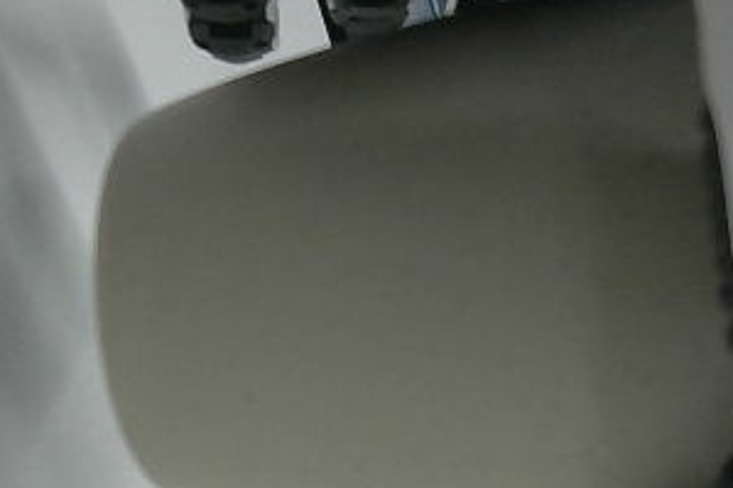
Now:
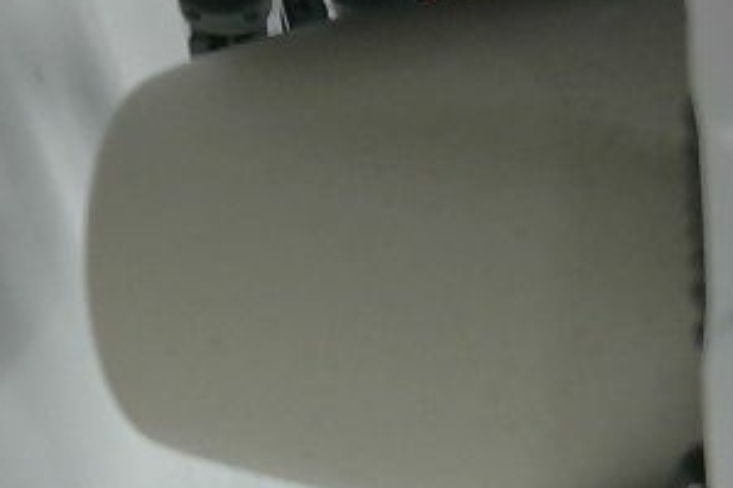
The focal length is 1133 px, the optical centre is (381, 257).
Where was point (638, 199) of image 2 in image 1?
moved
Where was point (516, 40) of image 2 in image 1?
moved
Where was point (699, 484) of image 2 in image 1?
on the gripper
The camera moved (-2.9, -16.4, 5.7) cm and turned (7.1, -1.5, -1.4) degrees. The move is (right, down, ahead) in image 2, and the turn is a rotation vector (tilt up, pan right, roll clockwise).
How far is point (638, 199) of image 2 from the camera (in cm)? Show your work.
In image 1: it moved, so can't triangulate
Depth by eye ≈ 10.1 cm
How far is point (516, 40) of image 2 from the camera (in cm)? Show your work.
In image 1: it moved, so can't triangulate
Depth by eye ≈ 11.1 cm
